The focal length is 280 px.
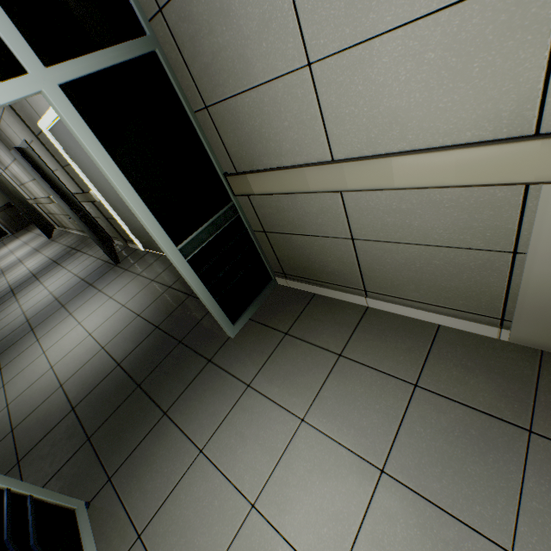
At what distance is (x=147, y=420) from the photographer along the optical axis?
214 cm

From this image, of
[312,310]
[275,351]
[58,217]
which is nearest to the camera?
[275,351]

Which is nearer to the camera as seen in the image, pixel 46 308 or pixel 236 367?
pixel 236 367

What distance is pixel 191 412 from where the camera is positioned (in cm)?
205

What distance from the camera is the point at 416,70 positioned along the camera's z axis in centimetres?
103

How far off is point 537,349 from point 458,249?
0.75m

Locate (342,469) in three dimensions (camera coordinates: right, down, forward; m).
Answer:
(0.35, 1.02, 1.45)

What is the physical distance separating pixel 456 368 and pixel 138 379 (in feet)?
8.29

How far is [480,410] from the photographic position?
1414mm

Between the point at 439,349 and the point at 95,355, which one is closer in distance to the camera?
the point at 439,349

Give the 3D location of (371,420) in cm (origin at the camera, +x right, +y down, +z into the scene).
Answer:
(55, 82, 157)

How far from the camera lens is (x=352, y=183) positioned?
57.9 inches

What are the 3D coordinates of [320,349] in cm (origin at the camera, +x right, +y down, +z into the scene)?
(34, 55, 204)

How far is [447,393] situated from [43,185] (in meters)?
5.30

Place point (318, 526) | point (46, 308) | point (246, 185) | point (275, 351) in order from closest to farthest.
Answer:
point (318, 526), point (246, 185), point (275, 351), point (46, 308)

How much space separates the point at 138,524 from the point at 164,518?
18 centimetres

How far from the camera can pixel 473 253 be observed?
1390 mm

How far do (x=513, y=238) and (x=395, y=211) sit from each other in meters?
0.52

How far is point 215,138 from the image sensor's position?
1.92 metres

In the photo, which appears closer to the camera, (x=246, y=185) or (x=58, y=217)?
(x=246, y=185)

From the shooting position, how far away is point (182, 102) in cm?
182

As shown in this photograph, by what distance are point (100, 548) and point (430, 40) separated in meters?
2.92

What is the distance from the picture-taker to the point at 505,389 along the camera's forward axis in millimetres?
1439
